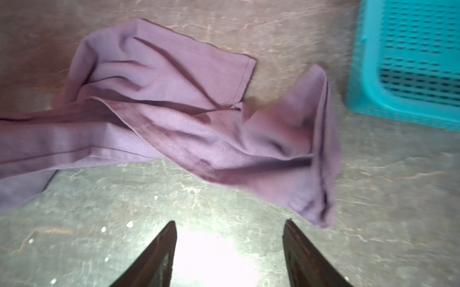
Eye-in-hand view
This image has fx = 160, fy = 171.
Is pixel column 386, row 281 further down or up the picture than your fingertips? down
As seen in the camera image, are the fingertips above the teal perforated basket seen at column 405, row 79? no
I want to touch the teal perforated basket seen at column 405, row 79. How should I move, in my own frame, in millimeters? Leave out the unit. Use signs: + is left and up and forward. (-260, 58, 190)
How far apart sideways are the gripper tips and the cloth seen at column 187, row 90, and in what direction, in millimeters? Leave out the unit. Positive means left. 73
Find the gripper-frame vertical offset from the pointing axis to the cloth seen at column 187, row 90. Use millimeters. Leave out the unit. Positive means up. 35
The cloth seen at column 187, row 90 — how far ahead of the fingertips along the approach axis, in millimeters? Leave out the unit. 231
